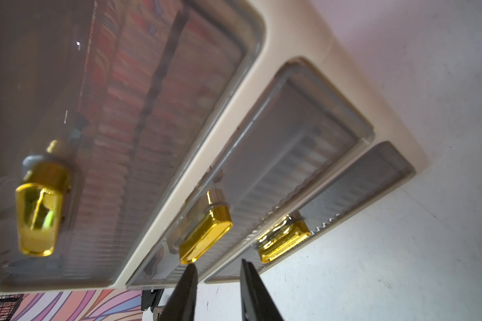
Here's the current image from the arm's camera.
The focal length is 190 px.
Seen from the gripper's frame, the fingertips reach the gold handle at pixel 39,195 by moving 6.5 cm to the left, 5.0 cm up and 0.8 cm back.
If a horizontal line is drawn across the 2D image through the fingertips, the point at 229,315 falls below it.
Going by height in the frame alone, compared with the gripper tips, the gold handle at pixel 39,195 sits higher.
